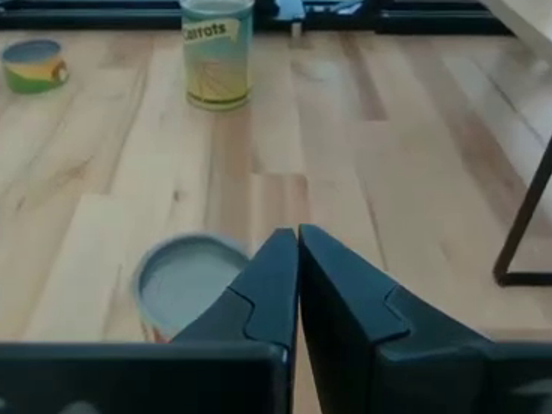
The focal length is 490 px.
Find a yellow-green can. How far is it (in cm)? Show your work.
Location: (216, 6)
Edge pixels: (185, 48), (249, 48)
Span in the image = 249 - 185 = 64 px
True span: about 5.9 cm
Depth = focal length * true span / span in the image = 490 * 5.9 / 64 = 45.2 cm
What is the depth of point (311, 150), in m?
0.42
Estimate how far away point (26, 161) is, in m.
0.41
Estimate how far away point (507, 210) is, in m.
0.36
